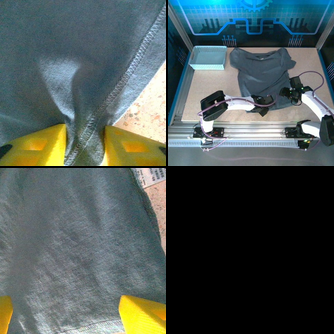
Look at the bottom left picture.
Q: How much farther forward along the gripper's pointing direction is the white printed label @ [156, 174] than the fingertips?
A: 5.8 cm forward.
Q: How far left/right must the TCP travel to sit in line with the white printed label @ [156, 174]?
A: About 7.4 cm to the right.
